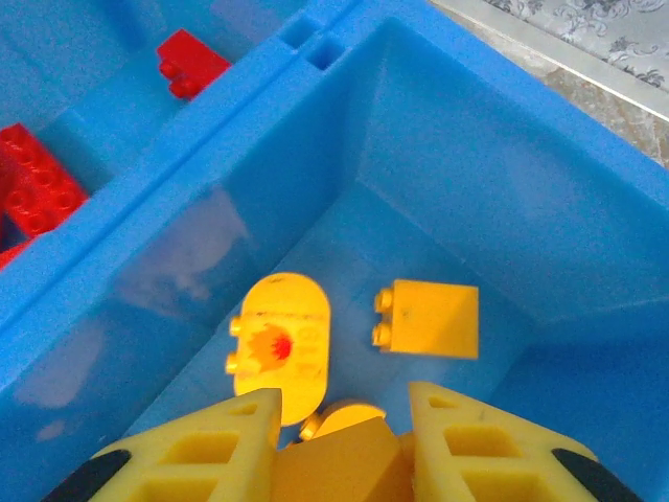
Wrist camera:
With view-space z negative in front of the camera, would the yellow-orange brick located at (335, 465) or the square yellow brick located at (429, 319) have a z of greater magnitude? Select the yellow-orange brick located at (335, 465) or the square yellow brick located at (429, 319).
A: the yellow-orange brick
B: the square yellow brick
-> B
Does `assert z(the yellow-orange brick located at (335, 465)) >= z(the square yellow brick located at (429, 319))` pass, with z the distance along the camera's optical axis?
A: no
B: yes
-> A
